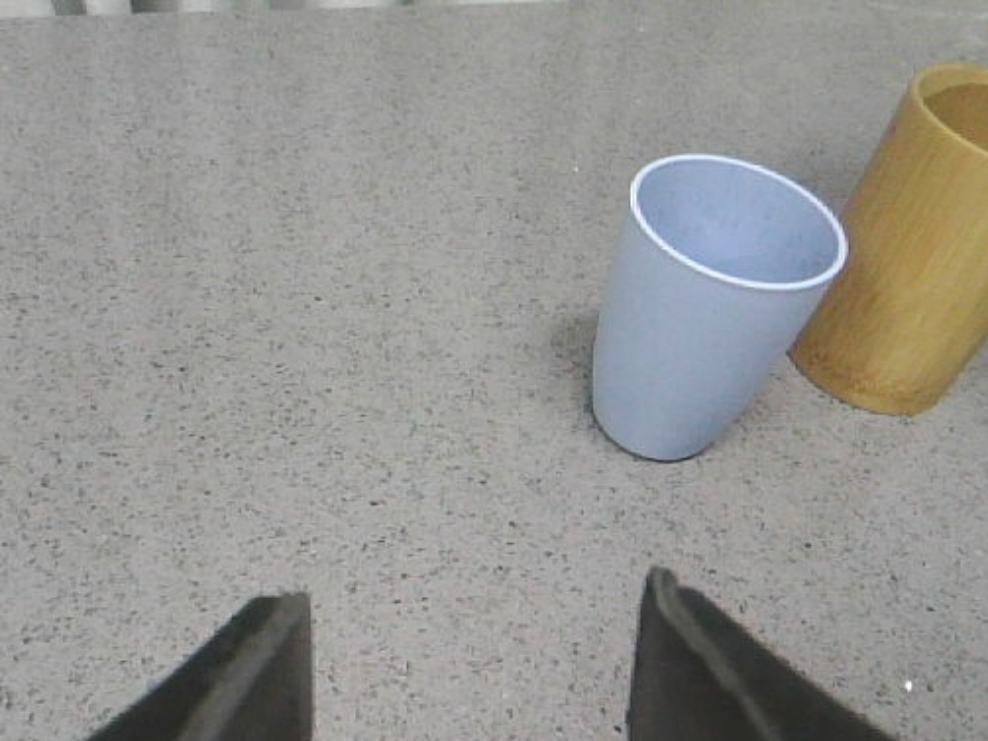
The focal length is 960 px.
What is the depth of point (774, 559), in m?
0.38
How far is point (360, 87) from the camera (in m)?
0.57
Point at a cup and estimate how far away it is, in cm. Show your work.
Position in the image: (731, 254)
Edges: (682, 457), (752, 163)
Apparent span = sqrt((752 - 682)^2 + (457 - 163)^2) = 302 px
True span: about 11.7 cm
Depth = focal length * true span / apparent span = 960 * 11.7 / 302 = 37.2 cm
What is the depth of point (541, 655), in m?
0.33
